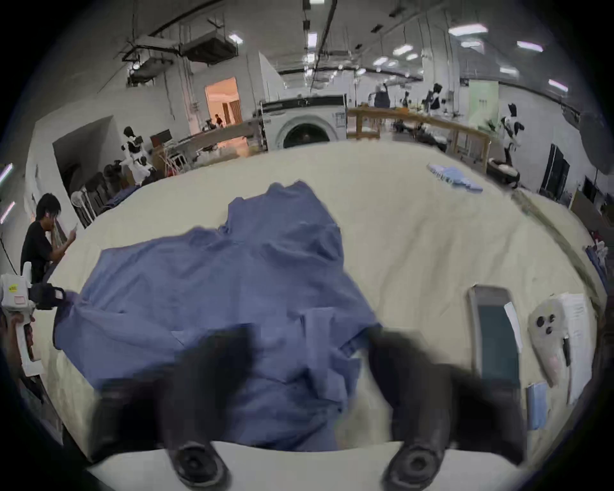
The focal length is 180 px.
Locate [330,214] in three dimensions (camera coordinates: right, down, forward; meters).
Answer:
(0.042, -0.054, 0.313)

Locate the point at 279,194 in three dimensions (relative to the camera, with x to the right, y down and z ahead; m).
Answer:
(-0.055, -0.103, 0.356)

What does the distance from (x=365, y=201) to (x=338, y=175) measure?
0.497 ft

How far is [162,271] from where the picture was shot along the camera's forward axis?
0.778 feet

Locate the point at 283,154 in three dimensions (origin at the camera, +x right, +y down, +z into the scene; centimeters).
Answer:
(-9.6, -37.1, 68.1)

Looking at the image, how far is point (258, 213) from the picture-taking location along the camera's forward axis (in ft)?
1.040

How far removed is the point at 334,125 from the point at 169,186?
112.2 cm

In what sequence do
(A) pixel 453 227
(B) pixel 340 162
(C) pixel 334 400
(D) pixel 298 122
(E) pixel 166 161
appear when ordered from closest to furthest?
(C) pixel 334 400
(A) pixel 453 227
(B) pixel 340 162
(D) pixel 298 122
(E) pixel 166 161

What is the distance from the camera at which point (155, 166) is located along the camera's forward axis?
3.194 m

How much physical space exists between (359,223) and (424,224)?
4.66 inches

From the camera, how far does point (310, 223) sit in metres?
0.273

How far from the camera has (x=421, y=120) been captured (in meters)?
1.015

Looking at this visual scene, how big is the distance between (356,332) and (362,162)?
1.786ft

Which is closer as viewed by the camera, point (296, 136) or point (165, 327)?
point (165, 327)

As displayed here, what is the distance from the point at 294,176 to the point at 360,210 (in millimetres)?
234

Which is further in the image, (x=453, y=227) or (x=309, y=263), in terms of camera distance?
(x=453, y=227)

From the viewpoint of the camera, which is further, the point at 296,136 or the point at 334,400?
the point at 296,136

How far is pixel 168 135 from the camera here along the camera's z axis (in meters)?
3.635

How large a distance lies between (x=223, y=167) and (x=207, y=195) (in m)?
0.324

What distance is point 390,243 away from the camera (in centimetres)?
24.6

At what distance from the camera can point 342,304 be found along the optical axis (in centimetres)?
16.9

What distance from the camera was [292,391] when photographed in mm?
88

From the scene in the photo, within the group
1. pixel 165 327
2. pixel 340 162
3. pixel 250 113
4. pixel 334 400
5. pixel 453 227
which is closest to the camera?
pixel 334 400
